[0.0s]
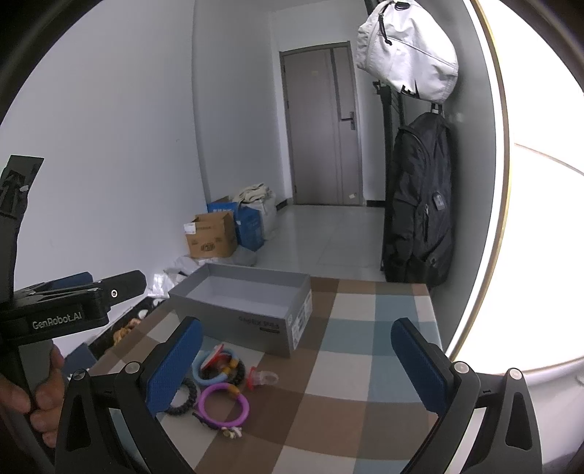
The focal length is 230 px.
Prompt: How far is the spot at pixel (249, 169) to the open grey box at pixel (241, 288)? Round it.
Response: 1.8 metres

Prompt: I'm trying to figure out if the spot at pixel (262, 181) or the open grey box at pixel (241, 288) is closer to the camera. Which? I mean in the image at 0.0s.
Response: the open grey box at pixel (241, 288)

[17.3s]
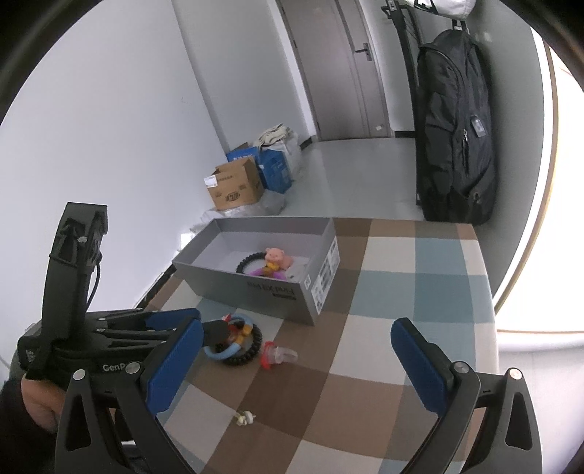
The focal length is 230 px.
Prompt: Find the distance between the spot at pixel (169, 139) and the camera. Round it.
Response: 0.9 metres

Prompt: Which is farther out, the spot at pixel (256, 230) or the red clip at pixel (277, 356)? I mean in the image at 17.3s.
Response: the spot at pixel (256, 230)

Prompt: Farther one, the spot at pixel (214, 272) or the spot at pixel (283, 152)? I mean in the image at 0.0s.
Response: the spot at pixel (283, 152)

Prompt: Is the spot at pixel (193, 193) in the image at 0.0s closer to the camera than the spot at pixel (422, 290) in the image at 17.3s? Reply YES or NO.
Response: NO

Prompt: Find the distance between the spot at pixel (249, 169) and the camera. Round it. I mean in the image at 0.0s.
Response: 1.9 metres

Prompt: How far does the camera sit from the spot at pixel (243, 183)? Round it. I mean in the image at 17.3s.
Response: 1.1 metres

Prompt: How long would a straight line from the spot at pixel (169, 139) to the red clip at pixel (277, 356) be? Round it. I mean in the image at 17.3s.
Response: 1.2 metres

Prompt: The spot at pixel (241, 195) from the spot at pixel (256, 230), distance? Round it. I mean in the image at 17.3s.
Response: 0.9 metres

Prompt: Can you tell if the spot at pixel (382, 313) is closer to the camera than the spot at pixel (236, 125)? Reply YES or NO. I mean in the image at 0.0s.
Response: YES

